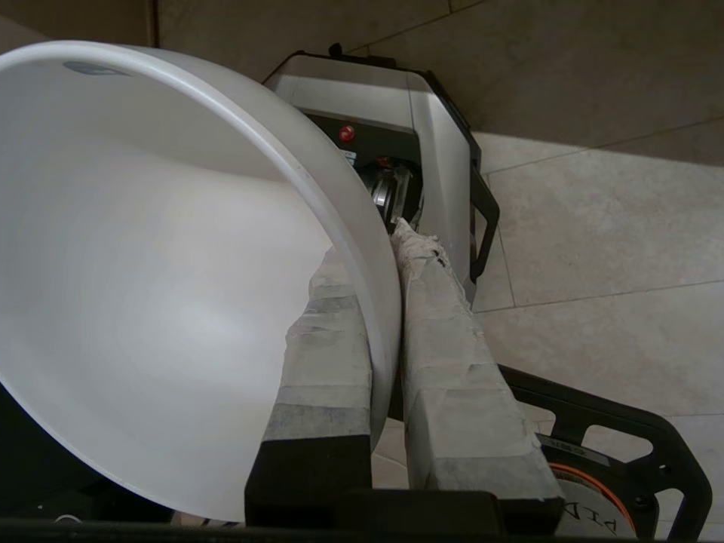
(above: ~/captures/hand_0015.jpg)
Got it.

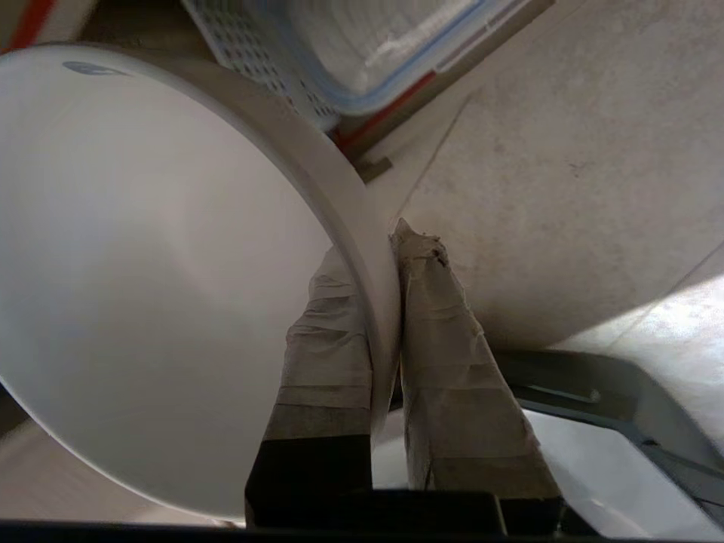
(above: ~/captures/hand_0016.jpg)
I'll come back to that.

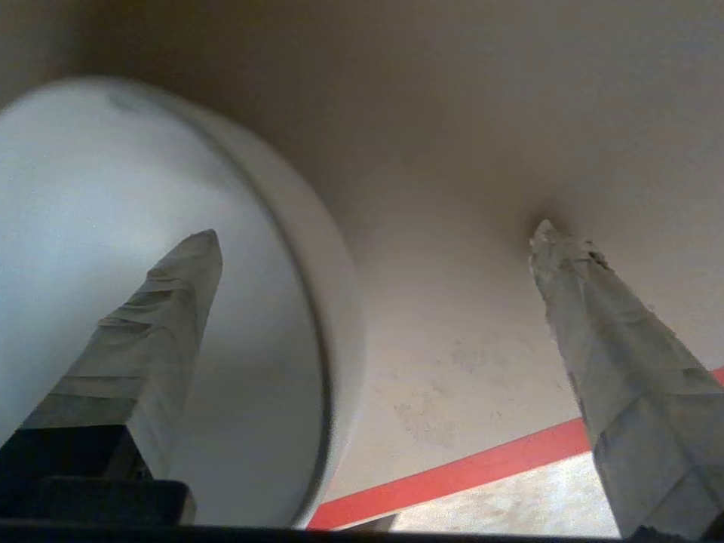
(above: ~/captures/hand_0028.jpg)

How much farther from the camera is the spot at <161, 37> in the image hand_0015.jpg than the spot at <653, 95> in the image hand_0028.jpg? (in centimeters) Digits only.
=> 104.4
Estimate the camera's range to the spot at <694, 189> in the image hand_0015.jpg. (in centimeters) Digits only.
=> 96.2
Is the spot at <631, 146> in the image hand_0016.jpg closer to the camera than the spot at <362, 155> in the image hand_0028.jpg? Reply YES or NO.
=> NO
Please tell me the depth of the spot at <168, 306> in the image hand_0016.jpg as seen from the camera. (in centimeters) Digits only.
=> 13.0
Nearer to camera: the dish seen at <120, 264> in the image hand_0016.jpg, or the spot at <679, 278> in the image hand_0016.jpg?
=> dish seen at <120, 264> in the image hand_0016.jpg
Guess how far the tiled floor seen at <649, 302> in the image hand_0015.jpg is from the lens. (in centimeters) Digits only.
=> 106.5
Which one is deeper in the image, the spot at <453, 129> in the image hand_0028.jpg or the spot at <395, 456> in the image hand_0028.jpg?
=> spot at <395, 456> in the image hand_0028.jpg
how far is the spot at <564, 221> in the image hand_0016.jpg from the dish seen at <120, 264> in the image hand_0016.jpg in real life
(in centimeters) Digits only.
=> 57.1
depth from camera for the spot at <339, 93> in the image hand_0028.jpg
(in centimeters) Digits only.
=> 12.9
